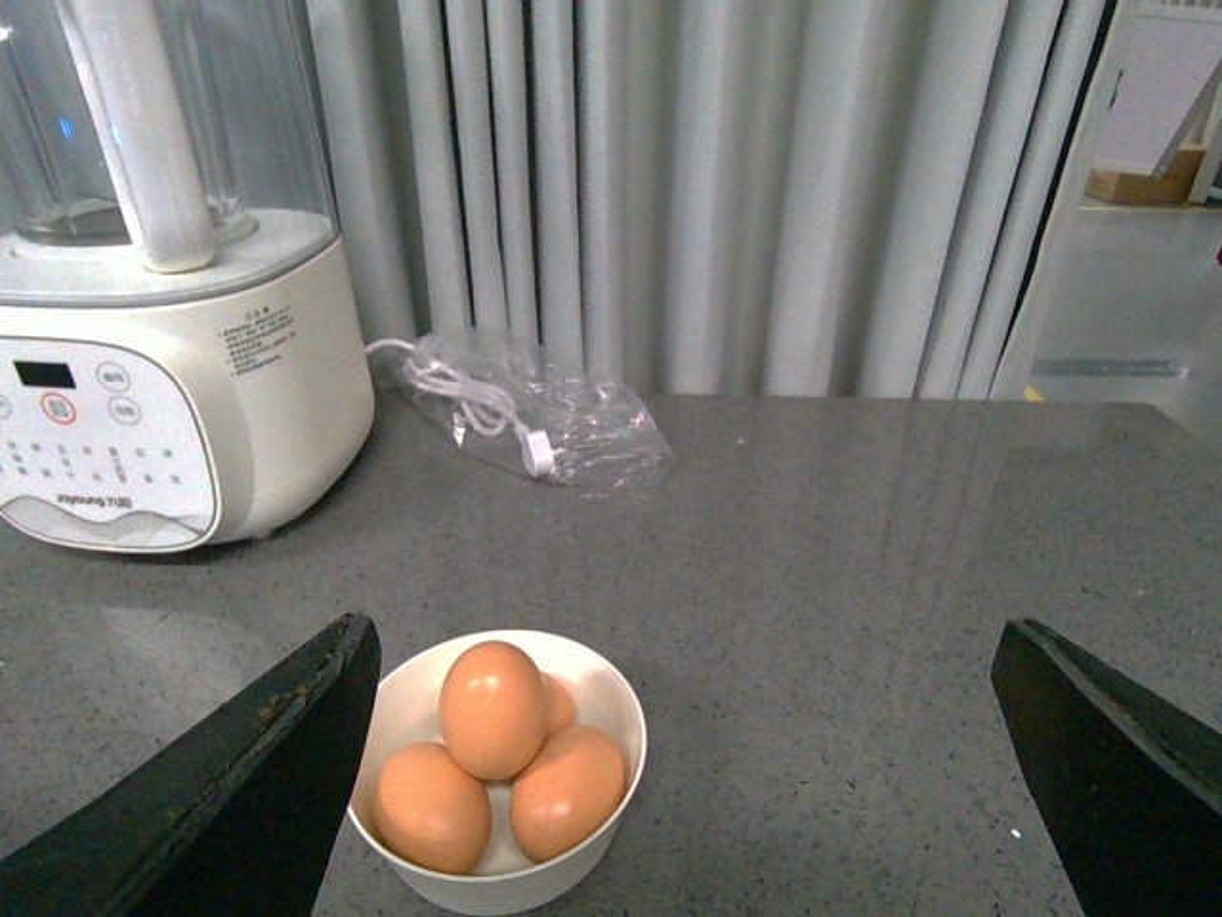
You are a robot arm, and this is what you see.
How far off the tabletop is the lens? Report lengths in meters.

0.29

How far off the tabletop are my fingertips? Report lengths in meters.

0.22

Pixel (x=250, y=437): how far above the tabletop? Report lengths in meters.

0.09

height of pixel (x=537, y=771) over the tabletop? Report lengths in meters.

0.04

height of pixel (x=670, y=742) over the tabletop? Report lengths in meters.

0.00

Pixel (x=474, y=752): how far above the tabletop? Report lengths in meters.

0.06

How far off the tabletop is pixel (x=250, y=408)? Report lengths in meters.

0.10

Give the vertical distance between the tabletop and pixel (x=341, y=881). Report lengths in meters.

0.00

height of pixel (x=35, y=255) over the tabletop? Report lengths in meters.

0.18

